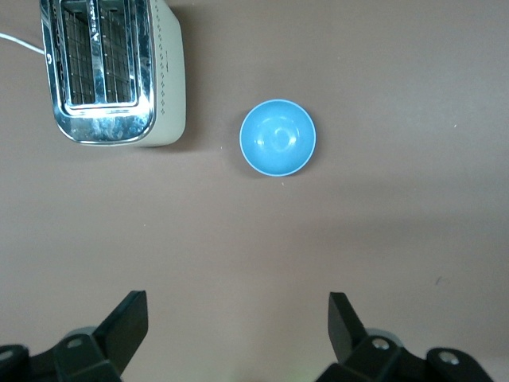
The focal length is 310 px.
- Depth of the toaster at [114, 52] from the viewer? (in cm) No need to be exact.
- around 46 centimeters
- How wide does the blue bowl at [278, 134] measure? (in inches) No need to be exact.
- around 5 inches
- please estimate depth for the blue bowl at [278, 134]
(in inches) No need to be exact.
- around 23 inches
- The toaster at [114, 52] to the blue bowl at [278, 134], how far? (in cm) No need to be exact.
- around 30 centimeters
